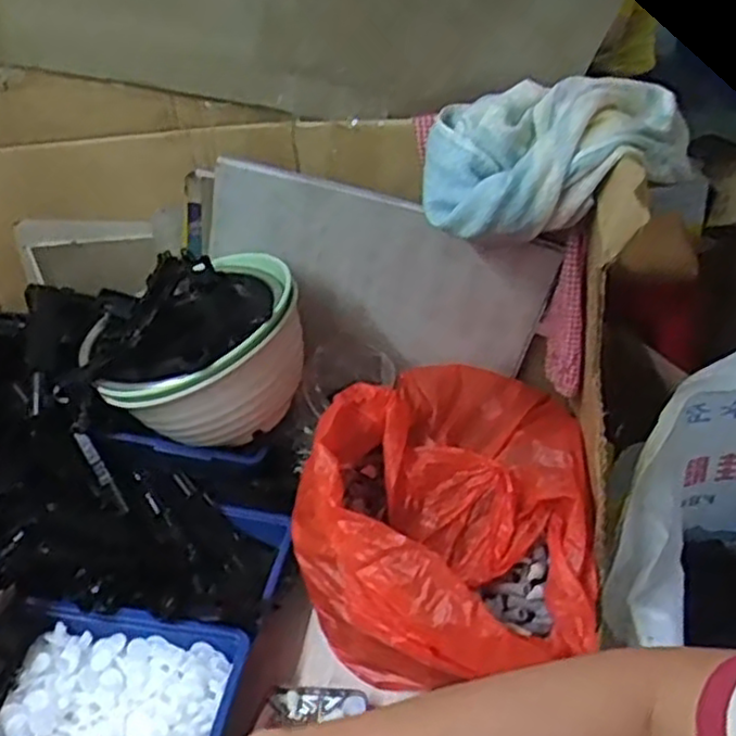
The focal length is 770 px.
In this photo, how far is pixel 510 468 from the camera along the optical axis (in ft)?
1.888

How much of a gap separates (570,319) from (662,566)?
0.195 meters

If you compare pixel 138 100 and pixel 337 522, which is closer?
pixel 337 522

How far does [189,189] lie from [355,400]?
0.735ft

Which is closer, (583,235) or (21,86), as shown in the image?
(583,235)

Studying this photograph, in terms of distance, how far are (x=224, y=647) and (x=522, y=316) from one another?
34.7 cm

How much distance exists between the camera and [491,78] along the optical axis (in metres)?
0.610

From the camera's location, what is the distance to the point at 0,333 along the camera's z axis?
0.667m

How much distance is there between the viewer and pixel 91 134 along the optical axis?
62.7 cm

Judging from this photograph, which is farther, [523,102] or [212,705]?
[523,102]

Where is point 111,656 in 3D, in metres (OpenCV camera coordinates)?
(-0.168, 0.188, 0.501)

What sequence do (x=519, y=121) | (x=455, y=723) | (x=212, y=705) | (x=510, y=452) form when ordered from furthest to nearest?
(x=510, y=452) → (x=519, y=121) → (x=212, y=705) → (x=455, y=723)

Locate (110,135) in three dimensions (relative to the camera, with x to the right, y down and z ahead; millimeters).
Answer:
(-212, -191, 629)

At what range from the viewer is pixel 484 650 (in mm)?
473

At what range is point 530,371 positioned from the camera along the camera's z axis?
2.257 ft

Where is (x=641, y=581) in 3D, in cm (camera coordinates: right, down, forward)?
(20.1, 15.7, 56.3)

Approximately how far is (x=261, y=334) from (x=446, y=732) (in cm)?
28.0

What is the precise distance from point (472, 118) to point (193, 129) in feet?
0.783

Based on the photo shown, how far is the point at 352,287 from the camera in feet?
2.129

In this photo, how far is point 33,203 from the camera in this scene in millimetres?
661

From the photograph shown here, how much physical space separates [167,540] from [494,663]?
0.262 meters

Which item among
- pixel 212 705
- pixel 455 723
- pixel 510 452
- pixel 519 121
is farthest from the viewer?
pixel 510 452

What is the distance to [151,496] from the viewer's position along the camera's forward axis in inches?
23.39
